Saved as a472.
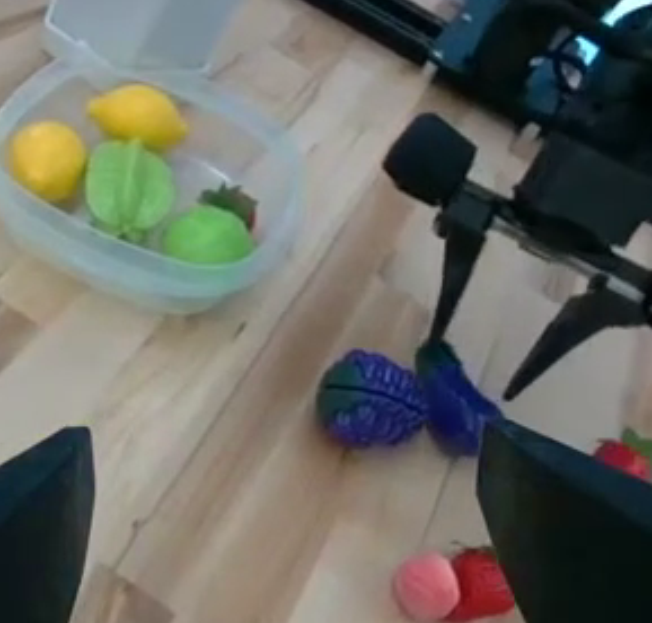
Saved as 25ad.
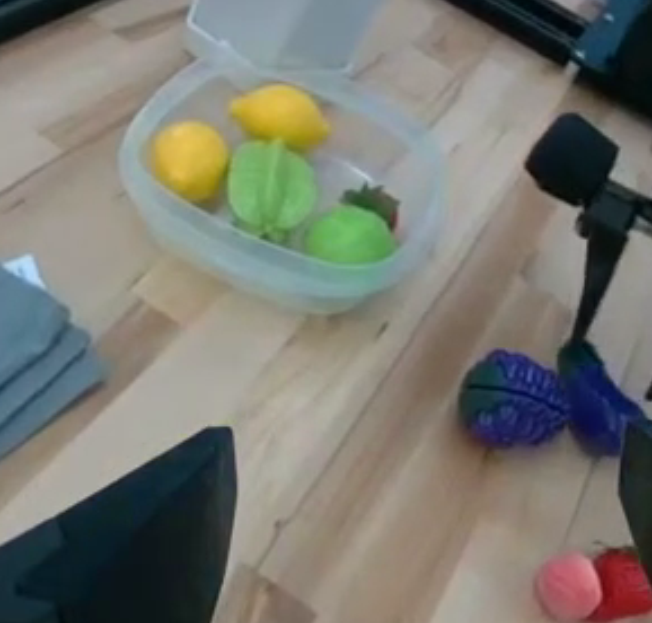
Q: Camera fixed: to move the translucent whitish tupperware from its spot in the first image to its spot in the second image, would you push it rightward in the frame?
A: Yes
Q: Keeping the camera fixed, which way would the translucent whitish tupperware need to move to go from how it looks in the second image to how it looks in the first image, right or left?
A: Left
